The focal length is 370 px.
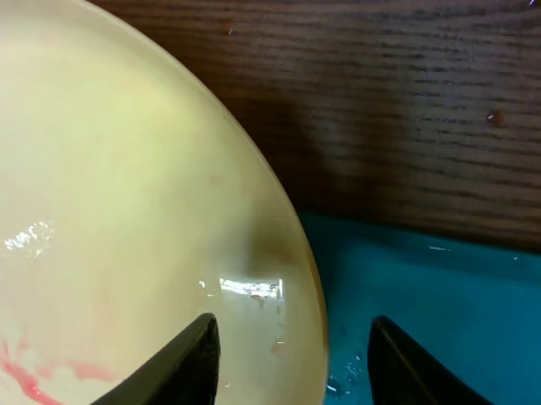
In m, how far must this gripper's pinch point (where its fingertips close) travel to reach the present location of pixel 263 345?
0.017

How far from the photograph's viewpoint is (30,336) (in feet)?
0.447

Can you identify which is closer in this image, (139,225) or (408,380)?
(408,380)

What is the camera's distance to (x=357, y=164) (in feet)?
0.379

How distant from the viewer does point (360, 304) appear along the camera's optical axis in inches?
4.73

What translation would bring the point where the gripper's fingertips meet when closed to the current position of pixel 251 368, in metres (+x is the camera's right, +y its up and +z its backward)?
(-0.011, -0.016, -0.016)

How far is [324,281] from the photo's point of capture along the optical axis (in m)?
0.121

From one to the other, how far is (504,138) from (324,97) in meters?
0.056

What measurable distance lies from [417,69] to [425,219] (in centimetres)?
4.6

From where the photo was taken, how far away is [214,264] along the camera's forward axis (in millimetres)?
108

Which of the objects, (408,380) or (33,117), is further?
(33,117)

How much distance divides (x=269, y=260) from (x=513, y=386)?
0.301ft

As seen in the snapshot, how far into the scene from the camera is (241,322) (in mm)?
109

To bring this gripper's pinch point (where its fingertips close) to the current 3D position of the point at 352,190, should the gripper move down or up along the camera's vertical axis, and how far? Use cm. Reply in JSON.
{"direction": "up", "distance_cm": 3.8}

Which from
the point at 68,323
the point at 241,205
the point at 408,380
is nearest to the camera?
the point at 408,380

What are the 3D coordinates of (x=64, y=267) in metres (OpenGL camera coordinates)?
(-0.068, -0.022, -0.125)

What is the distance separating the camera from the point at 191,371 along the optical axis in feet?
0.242

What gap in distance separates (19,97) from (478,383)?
16.9cm

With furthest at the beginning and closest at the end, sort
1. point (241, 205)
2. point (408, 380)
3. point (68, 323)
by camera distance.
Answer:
point (68, 323) > point (241, 205) > point (408, 380)

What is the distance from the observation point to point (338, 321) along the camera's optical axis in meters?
0.123

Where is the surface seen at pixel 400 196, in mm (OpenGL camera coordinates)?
(42, 2, -114)

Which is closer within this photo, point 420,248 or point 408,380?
point 408,380

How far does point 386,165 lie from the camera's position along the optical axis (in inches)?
4.47

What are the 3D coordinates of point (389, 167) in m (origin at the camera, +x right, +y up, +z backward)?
(0.038, 0.011, -0.113)

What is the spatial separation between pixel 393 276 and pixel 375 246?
11 mm

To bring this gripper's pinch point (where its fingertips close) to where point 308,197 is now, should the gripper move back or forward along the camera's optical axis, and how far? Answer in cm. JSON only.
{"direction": "forward", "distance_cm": 2.6}
